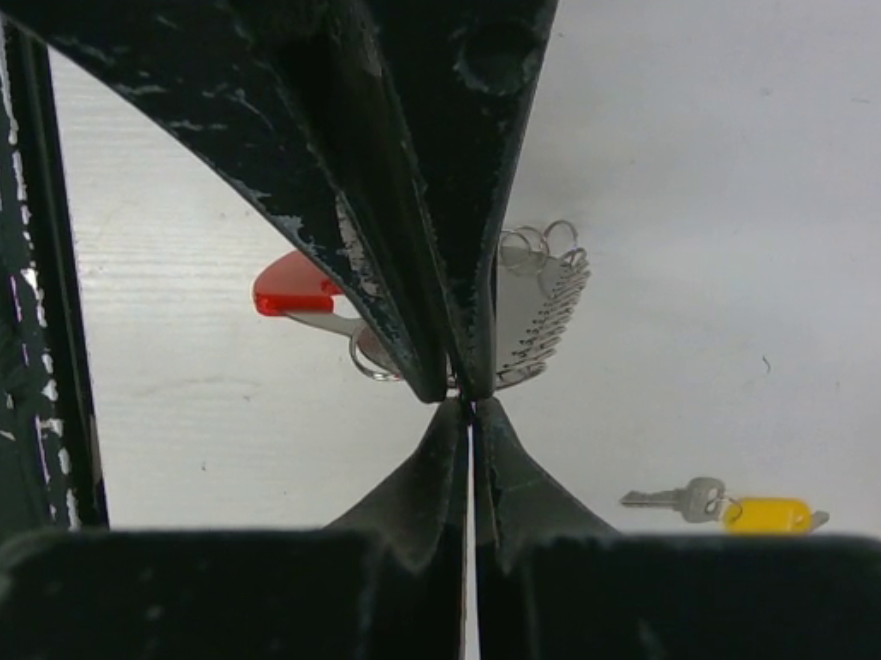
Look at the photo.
To slide the plain silver key seen at column 700, row 496 away from the centre of the photo, which side of it should I push, right or left? left
If the image centre were the origin and the x-axis pointed left, would the yellow key seen at column 746, row 513's x value be negative or positive? negative
